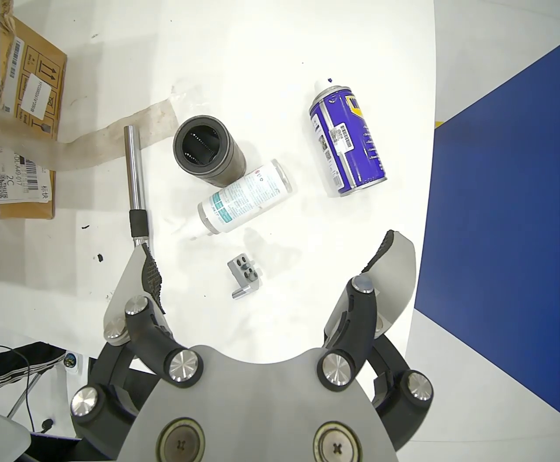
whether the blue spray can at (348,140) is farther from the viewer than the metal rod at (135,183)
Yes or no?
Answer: no
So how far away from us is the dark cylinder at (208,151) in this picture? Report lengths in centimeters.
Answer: roughly 21.3 cm
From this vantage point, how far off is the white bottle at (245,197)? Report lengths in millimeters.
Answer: roughly 204 mm
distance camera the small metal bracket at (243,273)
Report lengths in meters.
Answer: roughly 0.226 m
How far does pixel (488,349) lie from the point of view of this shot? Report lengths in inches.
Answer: roughly 16.0 in
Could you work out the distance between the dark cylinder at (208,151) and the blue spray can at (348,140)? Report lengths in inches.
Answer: roughly 5.4 in
